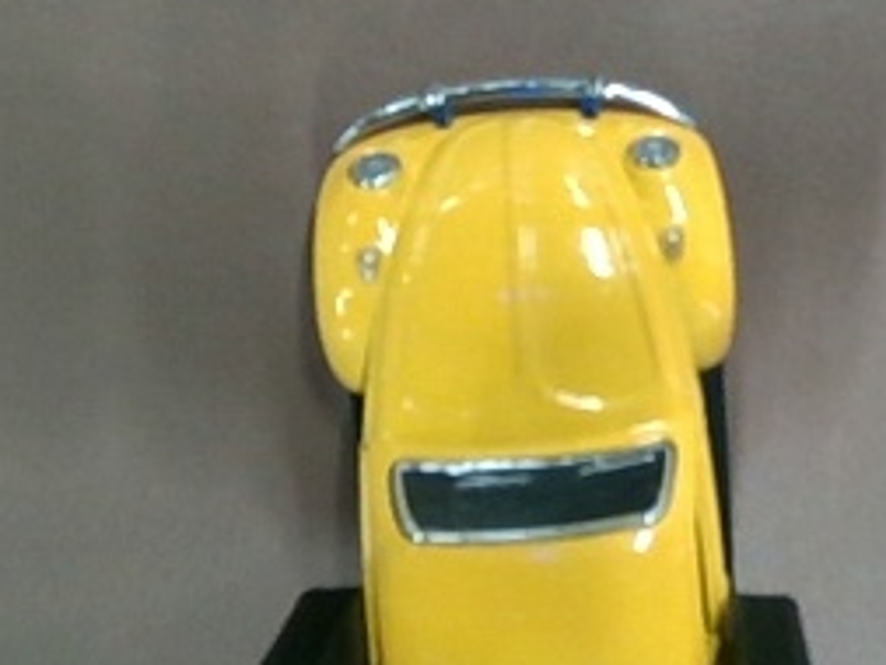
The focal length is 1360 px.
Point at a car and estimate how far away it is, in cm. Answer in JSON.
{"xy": [523, 285], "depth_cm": 13.8}
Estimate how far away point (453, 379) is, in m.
0.137
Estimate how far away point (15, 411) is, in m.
0.159
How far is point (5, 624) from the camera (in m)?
0.162
